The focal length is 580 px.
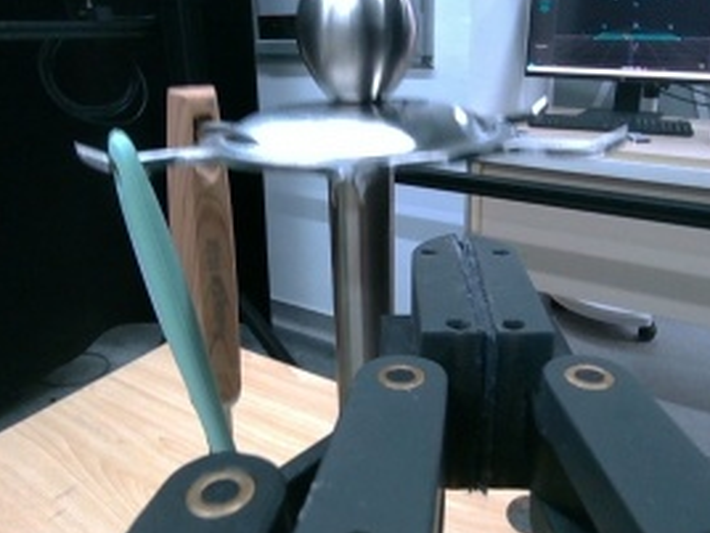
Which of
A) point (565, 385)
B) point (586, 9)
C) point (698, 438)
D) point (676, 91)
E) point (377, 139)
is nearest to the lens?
point (565, 385)

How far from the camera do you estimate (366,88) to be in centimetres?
14.7

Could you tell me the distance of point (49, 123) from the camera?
58.65 inches

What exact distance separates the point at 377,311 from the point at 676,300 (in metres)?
1.398

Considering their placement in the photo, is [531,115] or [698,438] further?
[531,115]

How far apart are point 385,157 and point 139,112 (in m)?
1.658

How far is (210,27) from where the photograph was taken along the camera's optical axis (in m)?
1.519

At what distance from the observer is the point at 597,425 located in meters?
0.060

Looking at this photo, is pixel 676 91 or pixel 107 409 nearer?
pixel 107 409

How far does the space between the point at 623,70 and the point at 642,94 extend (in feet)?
0.350

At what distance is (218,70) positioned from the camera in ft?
5.097

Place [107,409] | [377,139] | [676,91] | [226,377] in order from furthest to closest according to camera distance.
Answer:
1. [676,91]
2. [107,409]
3. [226,377]
4. [377,139]

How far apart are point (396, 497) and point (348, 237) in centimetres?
11.6

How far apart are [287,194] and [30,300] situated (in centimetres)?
77.8

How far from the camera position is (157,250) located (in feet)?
0.467

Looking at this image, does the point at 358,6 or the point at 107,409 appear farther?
the point at 107,409

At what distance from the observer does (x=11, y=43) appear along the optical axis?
1.372m

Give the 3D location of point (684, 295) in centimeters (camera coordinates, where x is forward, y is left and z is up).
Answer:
(131.6, -79.5, -7.1)

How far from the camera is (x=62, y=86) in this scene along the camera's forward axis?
4.817 feet

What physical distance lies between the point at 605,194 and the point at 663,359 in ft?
3.119

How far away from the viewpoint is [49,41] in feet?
4.598

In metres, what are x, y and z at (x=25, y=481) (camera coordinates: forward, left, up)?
(0.601, 0.322, -0.211)

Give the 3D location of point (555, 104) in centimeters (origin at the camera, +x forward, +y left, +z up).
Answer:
(193.8, -70.1, 56.6)
